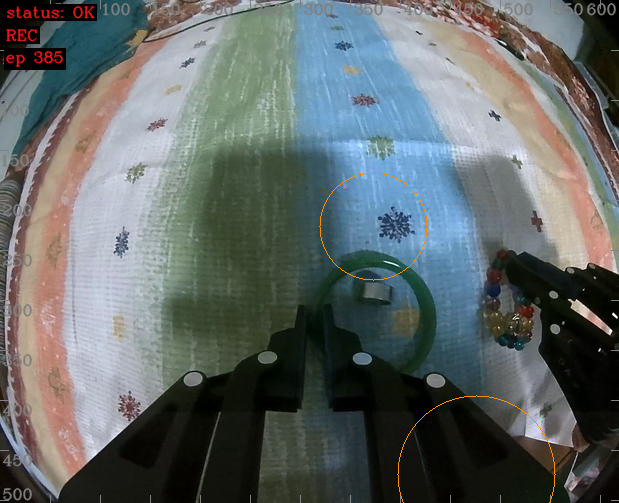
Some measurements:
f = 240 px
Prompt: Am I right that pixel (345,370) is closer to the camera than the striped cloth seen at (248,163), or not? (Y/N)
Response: Y

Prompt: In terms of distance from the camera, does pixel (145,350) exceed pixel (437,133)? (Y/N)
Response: N

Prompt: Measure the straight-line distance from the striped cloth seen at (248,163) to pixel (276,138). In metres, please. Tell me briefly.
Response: The striped cloth seen at (248,163) and pixel (276,138) sit about 0.028m from each other.

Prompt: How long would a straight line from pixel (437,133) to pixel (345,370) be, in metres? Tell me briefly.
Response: The vector from pixel (437,133) to pixel (345,370) has a length of 0.181m.

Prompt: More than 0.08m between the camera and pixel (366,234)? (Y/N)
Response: Y

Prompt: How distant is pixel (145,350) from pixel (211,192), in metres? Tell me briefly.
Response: In the real scene, pixel (211,192) and pixel (145,350) are separated by 0.110m, point to point.

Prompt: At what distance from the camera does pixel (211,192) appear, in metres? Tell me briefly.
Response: The range from the camera to pixel (211,192) is 0.140m.

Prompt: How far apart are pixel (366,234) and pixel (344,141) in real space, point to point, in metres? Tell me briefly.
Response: The real-world distance between pixel (366,234) and pixel (344,141) is approximately 0.069m.

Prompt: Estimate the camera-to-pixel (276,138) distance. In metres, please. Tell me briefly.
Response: Measured from the camera, pixel (276,138) is 0.152m away.

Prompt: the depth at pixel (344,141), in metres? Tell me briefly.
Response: The distance from the camera to pixel (344,141) is 0.151m.

